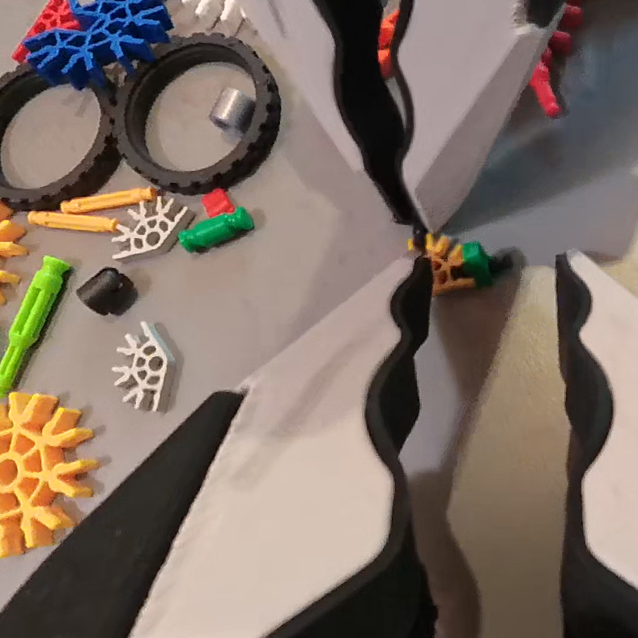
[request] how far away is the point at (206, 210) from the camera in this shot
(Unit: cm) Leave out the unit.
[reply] 18.2
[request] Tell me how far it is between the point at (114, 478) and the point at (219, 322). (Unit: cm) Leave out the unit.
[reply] 4.4
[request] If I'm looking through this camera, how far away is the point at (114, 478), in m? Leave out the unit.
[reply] 0.175
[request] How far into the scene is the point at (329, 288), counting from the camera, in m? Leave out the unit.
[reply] 0.166
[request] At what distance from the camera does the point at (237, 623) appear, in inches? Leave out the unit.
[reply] 2.7
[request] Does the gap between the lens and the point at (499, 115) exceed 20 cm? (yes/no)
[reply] No.
